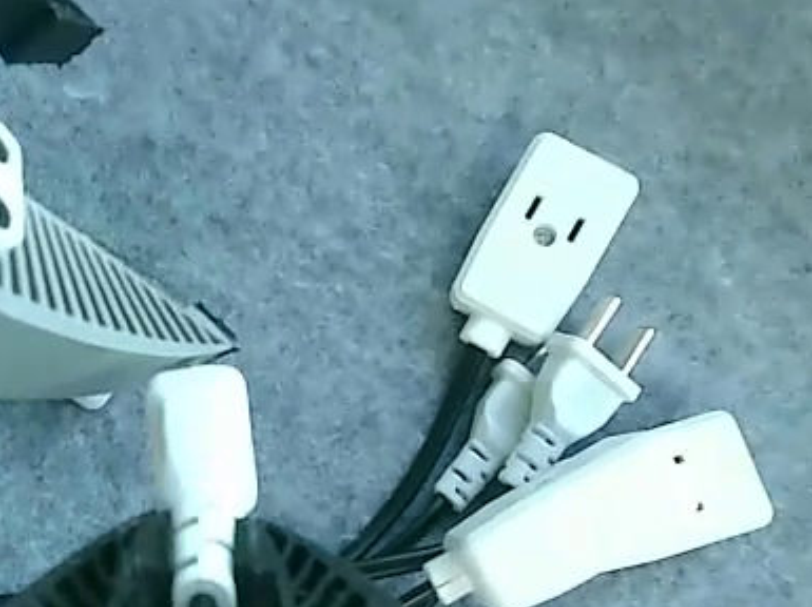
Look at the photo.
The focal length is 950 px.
Question: Judging by the image, how wide do you think the long white socket block is (meters)? Use a full sentence.
Answer: The width across the long white socket block works out to 0.024 m.

Question: Of the white single-socket outlet and the long white socket block, which one is farther from the camera? Use a full sentence.
Answer: Of the long white socket block and the white single-socket outlet, the one farther from the camera is the white single-socket outlet.

